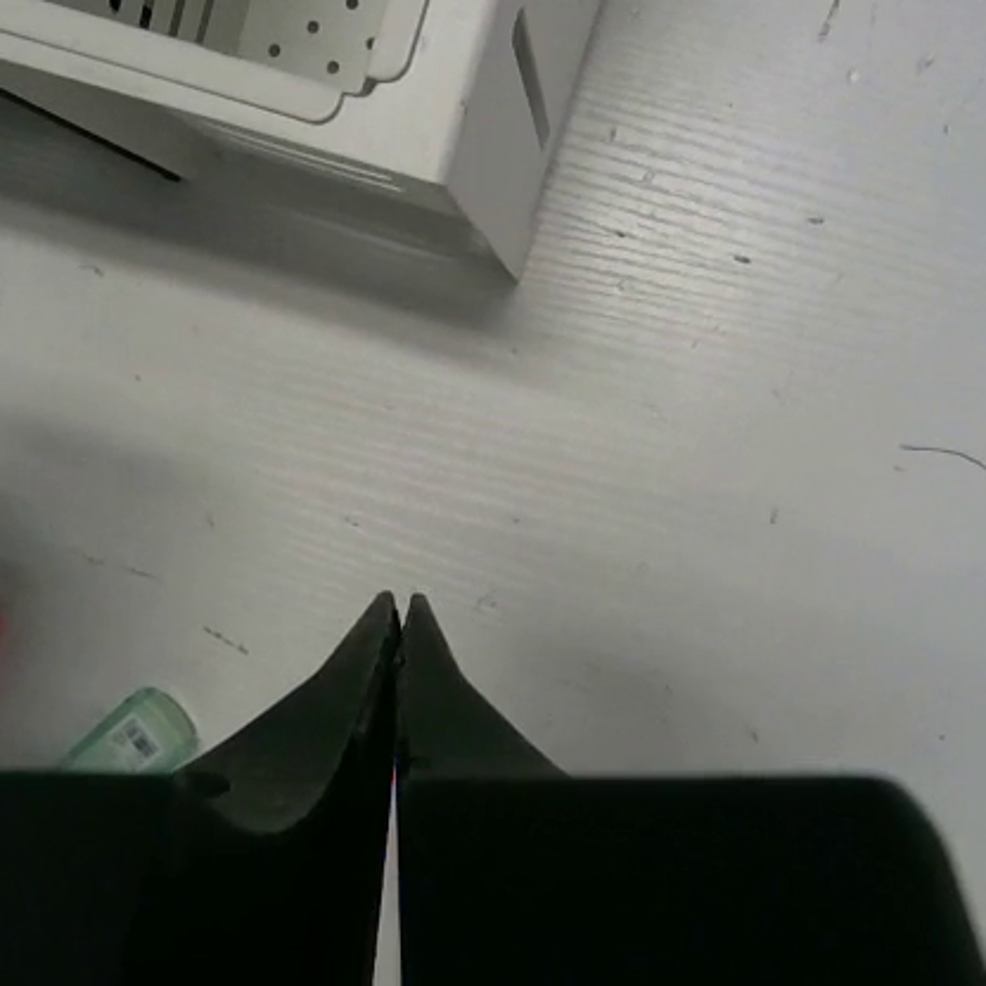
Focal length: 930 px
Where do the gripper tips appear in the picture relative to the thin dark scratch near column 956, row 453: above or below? below
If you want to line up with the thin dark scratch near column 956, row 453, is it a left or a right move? right
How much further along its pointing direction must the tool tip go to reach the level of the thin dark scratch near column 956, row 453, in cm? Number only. 9.3
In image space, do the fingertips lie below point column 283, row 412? yes
